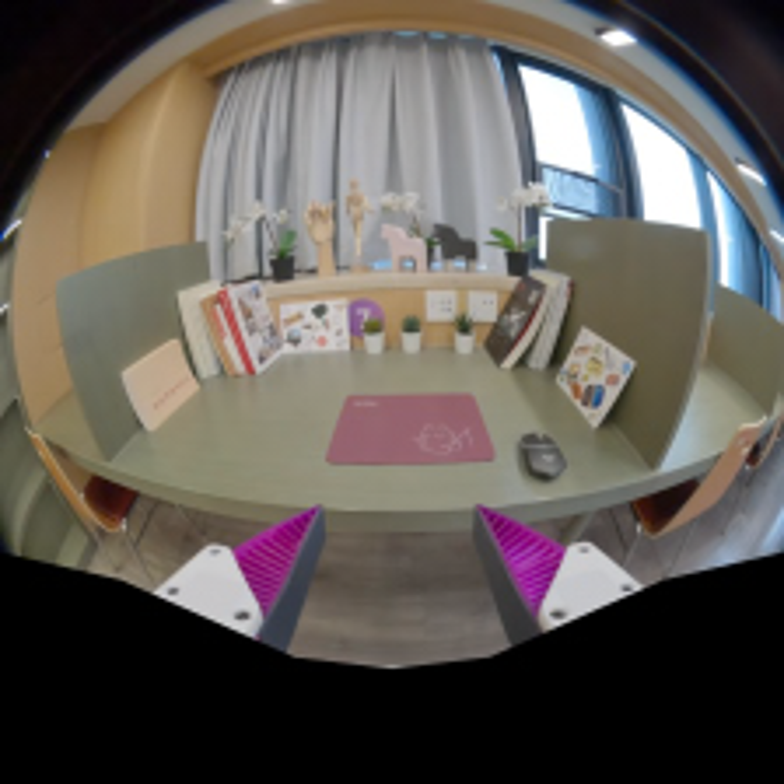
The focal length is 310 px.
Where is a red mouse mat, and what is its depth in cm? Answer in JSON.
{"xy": [414, 428], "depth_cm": 52.3}
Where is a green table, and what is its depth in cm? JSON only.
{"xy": [211, 449], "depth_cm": 48.3}
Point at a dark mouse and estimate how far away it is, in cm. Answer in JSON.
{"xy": [540, 456], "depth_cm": 39.8}
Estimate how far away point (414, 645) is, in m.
0.71
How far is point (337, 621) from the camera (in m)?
0.79
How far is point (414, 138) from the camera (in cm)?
90.8
